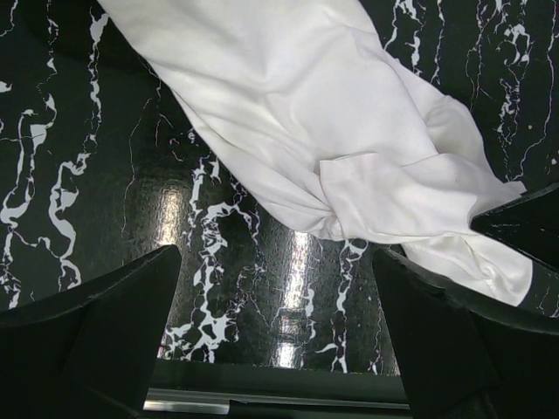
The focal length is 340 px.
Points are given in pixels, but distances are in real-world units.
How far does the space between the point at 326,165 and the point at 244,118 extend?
0.086 meters

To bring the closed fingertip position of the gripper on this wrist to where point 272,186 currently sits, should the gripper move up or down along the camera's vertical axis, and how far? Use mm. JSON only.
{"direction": "up", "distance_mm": 44}

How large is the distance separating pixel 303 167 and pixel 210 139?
0.292ft

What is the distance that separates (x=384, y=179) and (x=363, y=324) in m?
0.154

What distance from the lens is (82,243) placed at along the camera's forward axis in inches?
12.27

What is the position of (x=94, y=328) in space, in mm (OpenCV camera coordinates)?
(-45, 28, 82)

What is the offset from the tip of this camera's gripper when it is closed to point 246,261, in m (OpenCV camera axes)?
(-0.031, 0.028, 0.185)

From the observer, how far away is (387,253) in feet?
0.451

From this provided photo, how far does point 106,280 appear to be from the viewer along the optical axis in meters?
0.100

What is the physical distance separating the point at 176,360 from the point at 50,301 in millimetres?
278

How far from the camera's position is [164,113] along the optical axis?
0.315 m

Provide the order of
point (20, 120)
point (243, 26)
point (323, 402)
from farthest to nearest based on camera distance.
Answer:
point (323, 402) > point (20, 120) > point (243, 26)

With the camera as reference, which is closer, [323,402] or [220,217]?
[220,217]

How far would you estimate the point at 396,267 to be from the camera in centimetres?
12.4

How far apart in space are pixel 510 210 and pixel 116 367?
0.288 m

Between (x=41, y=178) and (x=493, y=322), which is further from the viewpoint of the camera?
(x=41, y=178)

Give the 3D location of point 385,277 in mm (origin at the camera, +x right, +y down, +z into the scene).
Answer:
(42, 26, 137)

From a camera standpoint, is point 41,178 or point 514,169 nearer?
point 41,178

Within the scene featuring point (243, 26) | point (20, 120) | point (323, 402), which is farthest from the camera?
point (323, 402)

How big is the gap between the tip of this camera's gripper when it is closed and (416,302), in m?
0.063

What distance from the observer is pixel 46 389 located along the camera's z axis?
0.219ft

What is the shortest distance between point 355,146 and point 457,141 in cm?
11.2

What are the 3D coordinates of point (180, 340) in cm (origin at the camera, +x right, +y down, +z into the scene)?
(-9.8, 12.5, 32.9)

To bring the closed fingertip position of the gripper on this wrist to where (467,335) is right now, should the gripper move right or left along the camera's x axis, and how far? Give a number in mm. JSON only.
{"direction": "right", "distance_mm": 45}

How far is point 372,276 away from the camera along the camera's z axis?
0.353 m

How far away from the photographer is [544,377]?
5.6cm

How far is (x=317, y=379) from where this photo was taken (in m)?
0.351
